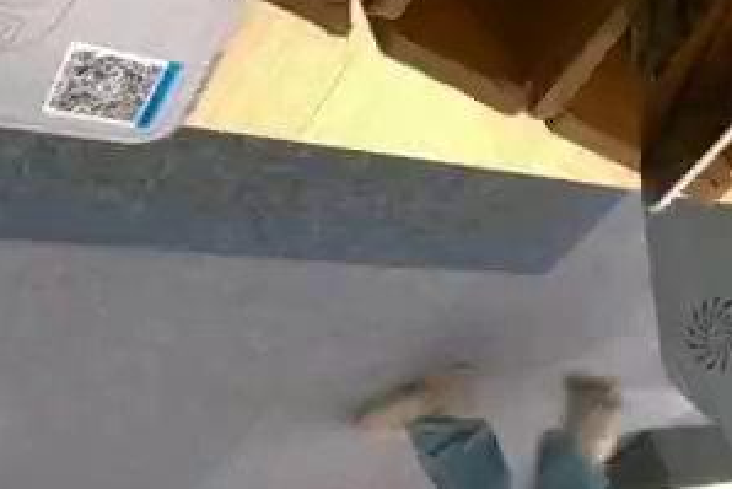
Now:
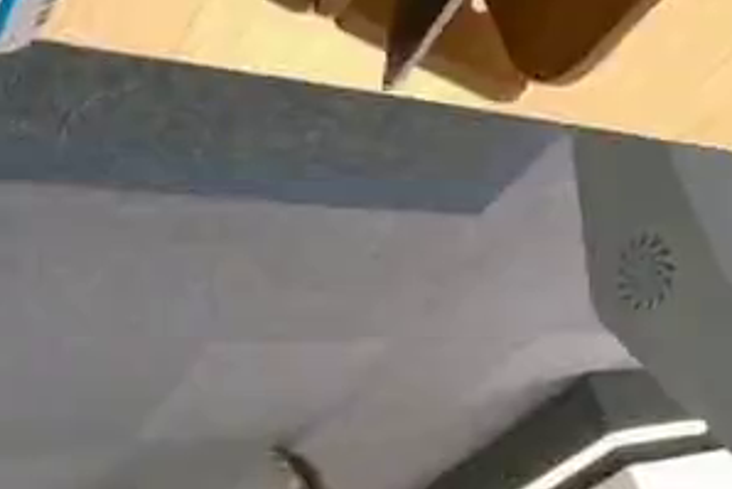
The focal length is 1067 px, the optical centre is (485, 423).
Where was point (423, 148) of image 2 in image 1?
[489, 210]
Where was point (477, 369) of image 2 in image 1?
[536, 427]
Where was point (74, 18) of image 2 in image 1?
[216, 105]
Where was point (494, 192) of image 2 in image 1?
[560, 252]
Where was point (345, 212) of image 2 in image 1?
[409, 272]
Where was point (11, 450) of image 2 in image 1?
out of view
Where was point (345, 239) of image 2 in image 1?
[408, 299]
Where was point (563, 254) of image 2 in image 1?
[624, 312]
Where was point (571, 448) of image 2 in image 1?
out of view
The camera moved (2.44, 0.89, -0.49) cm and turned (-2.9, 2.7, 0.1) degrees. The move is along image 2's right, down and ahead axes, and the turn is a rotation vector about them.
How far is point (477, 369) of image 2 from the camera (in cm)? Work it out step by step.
Same point in image 1: (536, 427)
Lens distortion: small
With the camera's turn undone = (536, 427) rotated by (2.9, -2.7, -0.1) degrees = (486, 373)
Disparity in x = 486 - 477 = 9 px, too small to triangulate
Depth ≈ 305.6 cm
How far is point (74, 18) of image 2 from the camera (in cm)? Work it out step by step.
Same point in image 1: (216, 105)
Lens distortion: small
With the camera's turn undone = (216, 105) rotated by (2.9, -2.7, -0.1) degrees = (156, 41)
Disparity in x = 156 - 74 = 82 px
Pixels from centre = 156 - 485 = -329 px
Depth = (focal length × move right - pixels from centre × move ahead) / disparity = (1067 × 2.44 - (-329) × (-0.49)) / 82 = (2603.48 - 161.21) / 82 = 2442.27 / 82 = 29.8 cm
